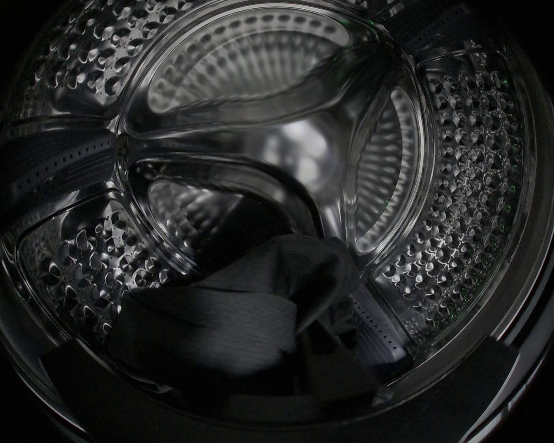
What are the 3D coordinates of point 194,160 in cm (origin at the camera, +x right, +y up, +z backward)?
(-10.1, 7.4, -16.0)

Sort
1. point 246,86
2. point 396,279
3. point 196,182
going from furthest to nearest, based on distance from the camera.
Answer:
1. point 396,279
2. point 196,182
3. point 246,86

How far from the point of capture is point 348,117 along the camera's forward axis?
13.8 centimetres

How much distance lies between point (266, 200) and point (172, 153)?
0.446ft

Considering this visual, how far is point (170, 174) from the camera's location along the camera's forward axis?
16.8 cm

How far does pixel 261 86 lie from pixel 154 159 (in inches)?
6.45

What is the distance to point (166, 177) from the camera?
0.556ft

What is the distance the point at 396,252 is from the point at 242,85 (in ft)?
1.168

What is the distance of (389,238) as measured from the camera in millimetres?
255

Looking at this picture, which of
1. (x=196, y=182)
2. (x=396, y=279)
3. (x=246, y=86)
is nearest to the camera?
(x=246, y=86)

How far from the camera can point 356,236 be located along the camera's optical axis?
0.233 meters

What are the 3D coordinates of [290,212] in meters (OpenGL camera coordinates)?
(0.017, 0.010, -0.182)

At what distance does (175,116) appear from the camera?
0.138 metres

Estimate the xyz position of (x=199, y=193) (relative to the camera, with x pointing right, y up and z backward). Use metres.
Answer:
(-0.102, 0.036, -0.183)

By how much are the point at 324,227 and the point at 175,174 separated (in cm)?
20.8

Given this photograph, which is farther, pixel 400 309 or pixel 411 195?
pixel 411 195

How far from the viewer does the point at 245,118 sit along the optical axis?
0.140m

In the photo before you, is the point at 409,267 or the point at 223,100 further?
the point at 409,267

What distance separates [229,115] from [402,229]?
0.341 meters

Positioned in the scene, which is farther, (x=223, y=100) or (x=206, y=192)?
(x=206, y=192)

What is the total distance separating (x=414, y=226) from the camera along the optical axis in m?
0.221

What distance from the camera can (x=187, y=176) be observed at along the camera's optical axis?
0.551 ft

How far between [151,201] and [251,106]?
0.608 feet
